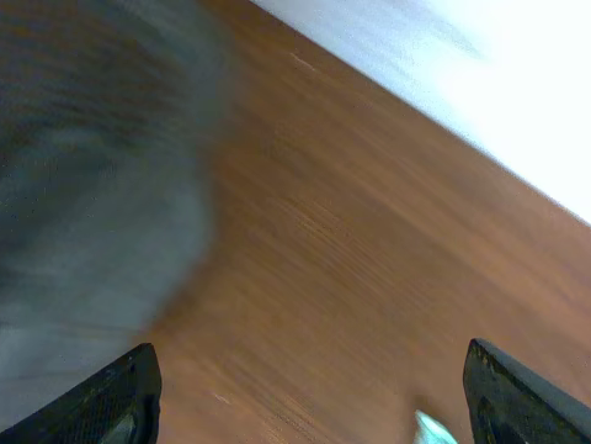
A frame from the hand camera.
Q1. please estimate depth for the spot at pixel (30,280)
A1. ~413 mm

Q2. please estimate depth for the spot at pixel (25,403)
A2. ~376 mm

Q3. please estimate depth for the spot at pixel (578,31)
A3. ~349 mm

Q4. please estimate depth for the spot at pixel (480,218)
A4. ~490 mm

Q5. please estimate depth for the spot at pixel (217,247)
A5. ~464 mm

Q6. please estimate depth for the spot at pixel (9,310)
A6. ~403 mm

Q7. Check whether the distance from the camera to the spot at pixel (578,45) exceeds 830 mm.
A7. no

